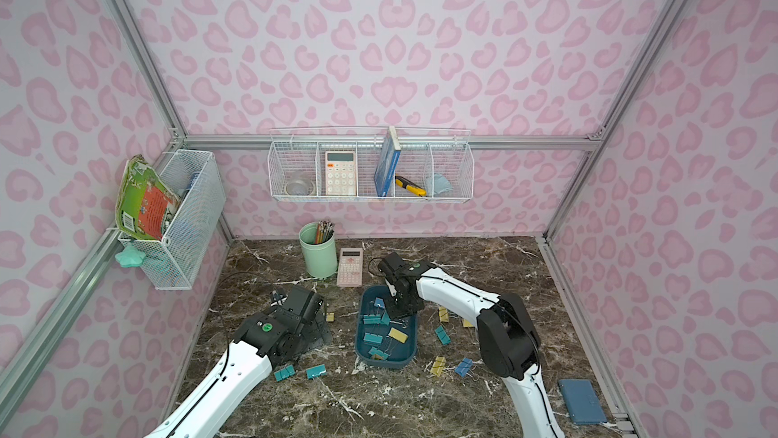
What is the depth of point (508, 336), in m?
0.575
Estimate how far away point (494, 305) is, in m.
0.596
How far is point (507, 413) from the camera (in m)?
0.838
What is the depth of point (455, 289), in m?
0.658
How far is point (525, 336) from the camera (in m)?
0.597
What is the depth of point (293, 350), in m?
0.559
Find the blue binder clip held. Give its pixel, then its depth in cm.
(462, 368), 89.7 cm
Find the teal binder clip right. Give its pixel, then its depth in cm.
(445, 338), 95.9 cm
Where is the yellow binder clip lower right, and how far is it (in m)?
(440, 361), 0.914 m
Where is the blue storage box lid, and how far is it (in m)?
(582, 401), 0.829 m
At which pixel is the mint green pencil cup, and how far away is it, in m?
(319, 260), 1.097 m
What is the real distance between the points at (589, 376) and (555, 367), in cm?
8.5
